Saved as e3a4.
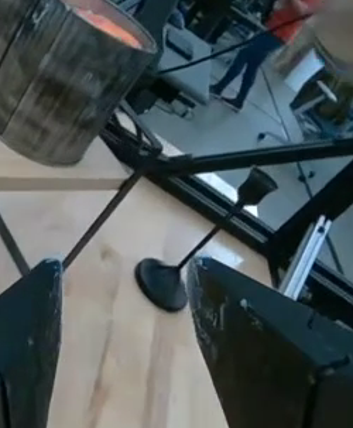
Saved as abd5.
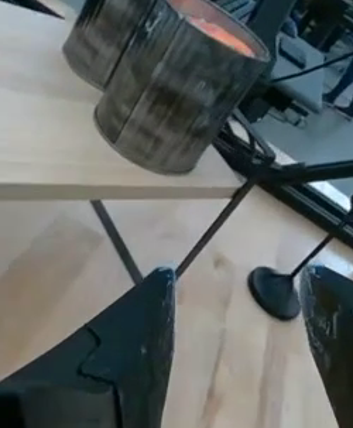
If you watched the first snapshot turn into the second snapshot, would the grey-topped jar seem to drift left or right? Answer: Right.
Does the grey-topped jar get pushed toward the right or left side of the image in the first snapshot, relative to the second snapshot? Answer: Left.
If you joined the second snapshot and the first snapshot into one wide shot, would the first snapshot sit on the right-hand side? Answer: Yes.
